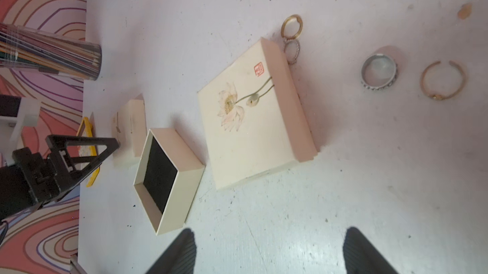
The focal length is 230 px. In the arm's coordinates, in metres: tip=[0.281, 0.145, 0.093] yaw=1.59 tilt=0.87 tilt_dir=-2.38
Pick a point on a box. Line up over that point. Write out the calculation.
Box: pixel (187, 191)
Going straight down, the gripper lands at: (346, 202)
Gap right in the picture ≈ -0.179 m
Gap up in the picture ≈ -0.011 m (measured parallel to the ground, though from here the point appears above the landing spot)
Picture right, in the arm's axes = (cos(yaw), sin(yaw)) = (cos(1.59), sin(1.59)) = (-0.019, 1.000)
Picture up, in the arm's axes = (-sin(yaw), cos(yaw)) = (-1.000, -0.019)
Move = gap right × picture right + gap up × picture up = -0.179 × (-0.019, 1.000) + (-0.011) × (-1.000, -0.019) = (0.014, -0.179) m
Goal = tip + move = (0.281, 0.145) + (0.014, -0.179) = (0.295, -0.034) m
Distance to move = √(0.014² + (-0.179)²) = 0.180 m
Already lined up (within 0.02 m)? 0.180 ≥ 0.02, so no
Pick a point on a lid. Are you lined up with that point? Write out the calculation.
Lid: pixel (252, 120)
Going straight down, the gripper lands at: (346, 202)
Gap right in the picture ≈ -0.057 m
Gap up in the picture ≈ 0.056 m
Picture right, in the arm's axes = (cos(yaw), sin(yaw)) = (cos(1.59), sin(1.59)) = (-0.019, 1.000)
Picture up, in the arm's axes = (-sin(yaw), cos(yaw)) = (-1.000, -0.019)
Move = gap right × picture right + gap up × picture up = -0.057 × (-0.019, 1.000) + 0.056 × (-1.000, -0.019) = (-0.055, -0.058) m
Goal = tip + move = (0.281, 0.145) + (-0.055, -0.058) = (0.226, 0.087) m
Distance to move = √((-0.055)² + (-0.058)²) = 0.080 m
Lined up (within 0.02 m)? 0.080 ≥ 0.02, so no
